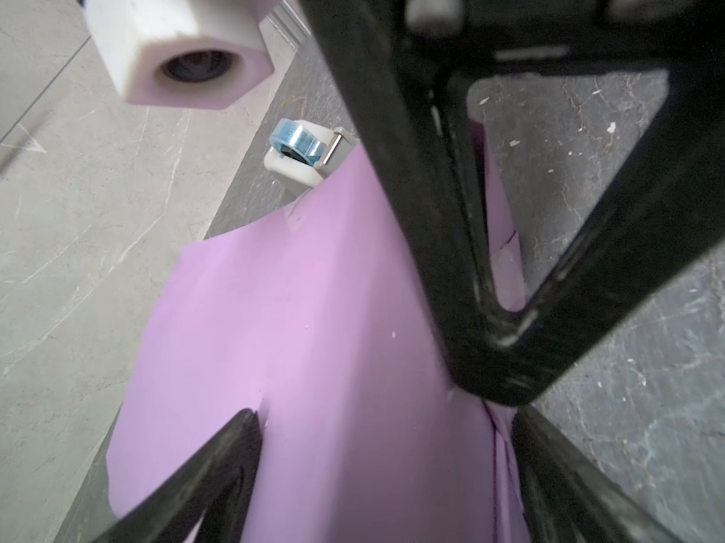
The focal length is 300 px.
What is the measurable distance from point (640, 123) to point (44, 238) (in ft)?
1.916

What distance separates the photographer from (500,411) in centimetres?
8.8

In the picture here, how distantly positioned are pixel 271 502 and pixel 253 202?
14.99 inches

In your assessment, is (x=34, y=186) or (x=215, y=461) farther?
(x=34, y=186)

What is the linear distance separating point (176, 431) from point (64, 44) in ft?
1.756

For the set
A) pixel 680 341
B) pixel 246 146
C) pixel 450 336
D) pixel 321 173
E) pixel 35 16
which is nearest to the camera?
pixel 450 336

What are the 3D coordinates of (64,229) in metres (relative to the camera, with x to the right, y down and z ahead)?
(-0.374, -0.051, 0.415)

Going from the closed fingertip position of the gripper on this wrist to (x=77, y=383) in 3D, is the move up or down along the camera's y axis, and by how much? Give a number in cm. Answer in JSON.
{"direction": "down", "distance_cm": 8.6}

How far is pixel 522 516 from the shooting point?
0.294ft

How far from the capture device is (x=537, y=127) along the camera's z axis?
165mm

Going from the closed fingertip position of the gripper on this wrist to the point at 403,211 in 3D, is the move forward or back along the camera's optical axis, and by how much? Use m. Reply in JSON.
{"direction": "back", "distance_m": 0.045}

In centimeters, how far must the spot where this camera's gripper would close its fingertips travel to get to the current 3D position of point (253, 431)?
3.9

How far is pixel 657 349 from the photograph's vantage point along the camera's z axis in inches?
3.89

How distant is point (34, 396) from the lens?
15.73 inches

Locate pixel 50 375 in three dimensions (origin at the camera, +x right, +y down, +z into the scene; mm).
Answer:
(-377, 117, 408)

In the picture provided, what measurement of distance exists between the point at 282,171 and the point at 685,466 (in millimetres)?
287

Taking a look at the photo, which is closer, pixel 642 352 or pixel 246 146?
pixel 642 352

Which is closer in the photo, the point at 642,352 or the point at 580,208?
the point at 642,352

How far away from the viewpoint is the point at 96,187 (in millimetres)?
435

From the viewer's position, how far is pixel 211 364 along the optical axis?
0.136m

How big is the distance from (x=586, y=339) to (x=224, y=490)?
0.090 meters

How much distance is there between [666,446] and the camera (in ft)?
0.295

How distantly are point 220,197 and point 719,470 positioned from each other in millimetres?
605

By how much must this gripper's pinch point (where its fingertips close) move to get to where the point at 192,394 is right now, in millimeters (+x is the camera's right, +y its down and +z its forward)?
(-77, 1, 39)

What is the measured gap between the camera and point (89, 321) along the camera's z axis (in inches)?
16.99

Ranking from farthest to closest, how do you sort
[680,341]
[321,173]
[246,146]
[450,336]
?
[246,146], [321,173], [680,341], [450,336]

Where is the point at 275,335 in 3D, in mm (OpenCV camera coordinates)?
(-30, 21, 111)
